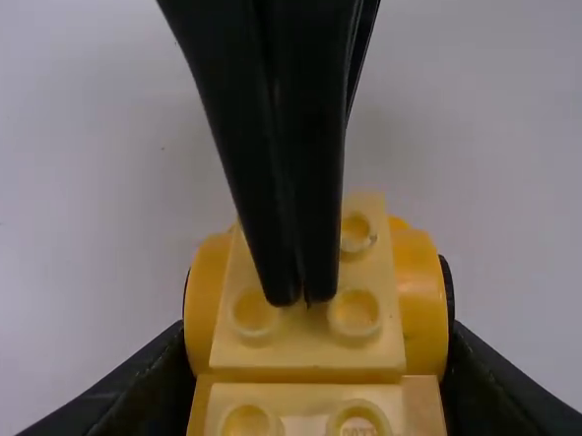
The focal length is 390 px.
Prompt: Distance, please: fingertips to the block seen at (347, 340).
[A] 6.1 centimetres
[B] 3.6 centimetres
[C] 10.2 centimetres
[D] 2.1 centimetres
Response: B

